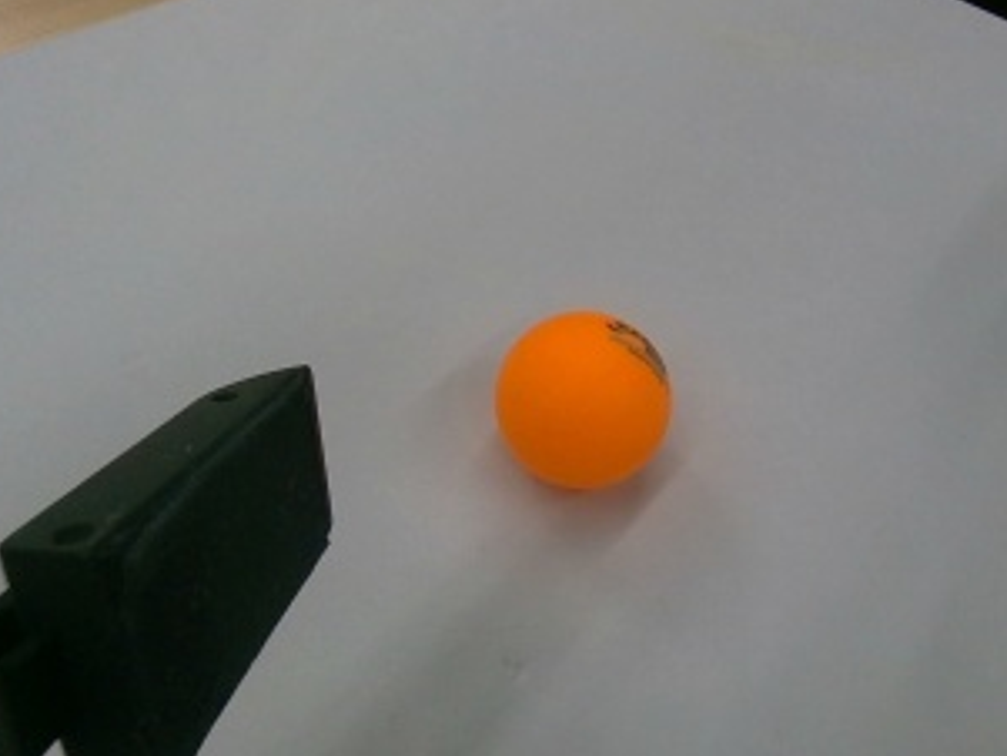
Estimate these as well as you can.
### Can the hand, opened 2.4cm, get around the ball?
no

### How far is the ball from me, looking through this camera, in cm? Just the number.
15.3

